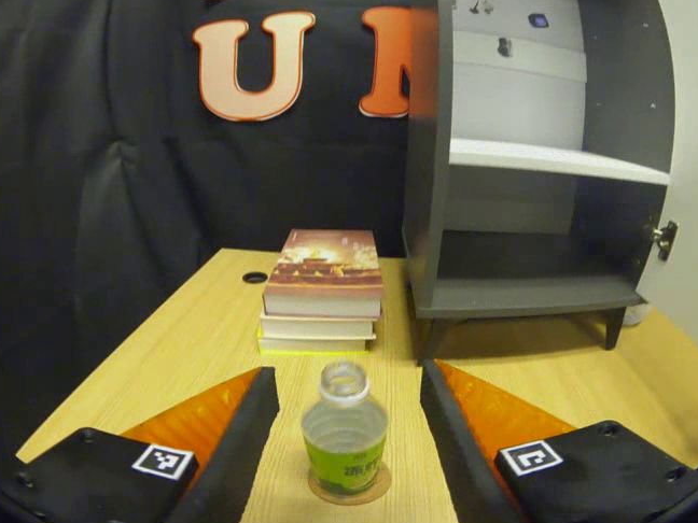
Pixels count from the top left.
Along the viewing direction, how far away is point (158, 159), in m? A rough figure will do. 0.81 m
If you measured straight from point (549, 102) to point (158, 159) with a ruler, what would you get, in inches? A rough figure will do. 38 in
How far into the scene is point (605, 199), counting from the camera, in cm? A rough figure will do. 49 cm
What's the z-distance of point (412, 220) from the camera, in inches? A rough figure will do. 21 in
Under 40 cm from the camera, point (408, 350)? no
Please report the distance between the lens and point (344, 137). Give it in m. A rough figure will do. 0.74 m
